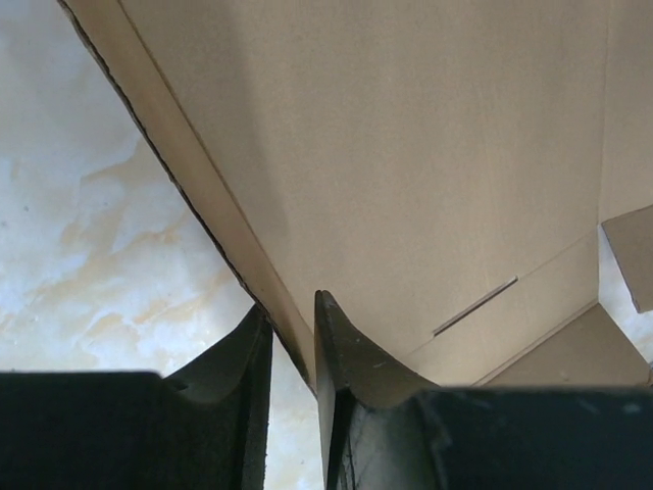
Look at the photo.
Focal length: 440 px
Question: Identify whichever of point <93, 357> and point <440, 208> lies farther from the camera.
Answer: Of point <93, 357> and point <440, 208>, the camera is farther from point <440, 208>.

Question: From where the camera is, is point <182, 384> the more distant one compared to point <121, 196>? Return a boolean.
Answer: False

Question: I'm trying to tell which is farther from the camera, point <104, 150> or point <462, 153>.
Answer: Comparing point <462, 153> and point <104, 150>, the more distant object is point <462, 153>.

